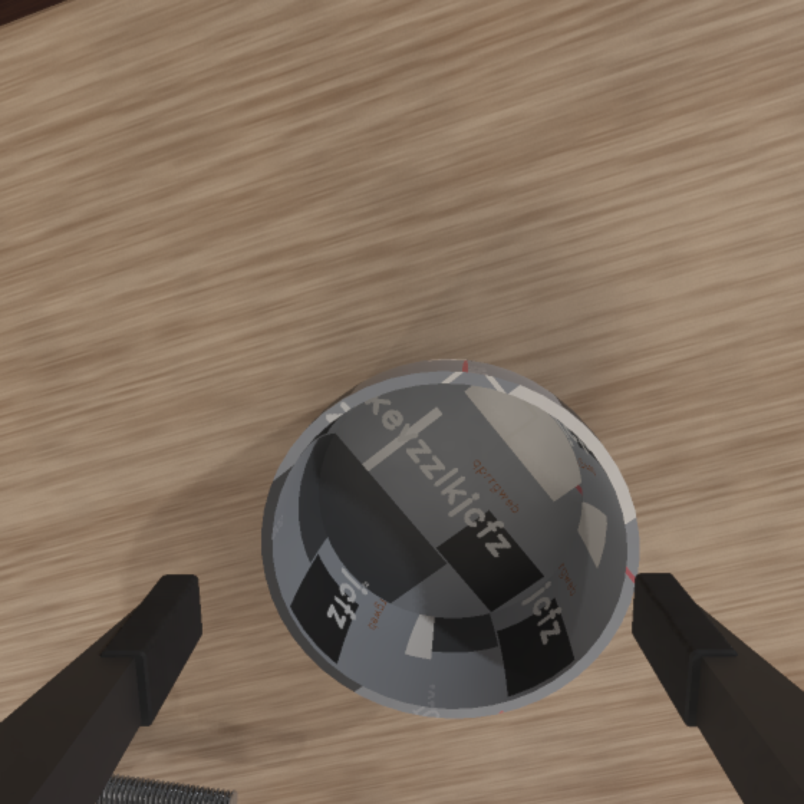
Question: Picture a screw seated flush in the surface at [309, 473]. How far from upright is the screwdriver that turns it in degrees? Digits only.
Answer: 79

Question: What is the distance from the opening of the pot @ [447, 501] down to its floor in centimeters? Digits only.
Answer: 5.4

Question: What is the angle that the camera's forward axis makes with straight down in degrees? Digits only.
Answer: 15

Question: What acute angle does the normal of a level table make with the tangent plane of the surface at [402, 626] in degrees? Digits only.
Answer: 13

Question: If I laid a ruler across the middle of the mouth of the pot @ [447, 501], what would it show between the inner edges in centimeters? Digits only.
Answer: 12.9

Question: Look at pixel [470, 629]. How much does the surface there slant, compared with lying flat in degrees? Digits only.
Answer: 76

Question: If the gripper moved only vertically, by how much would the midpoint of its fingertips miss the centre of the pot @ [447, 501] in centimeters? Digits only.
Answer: 3.1

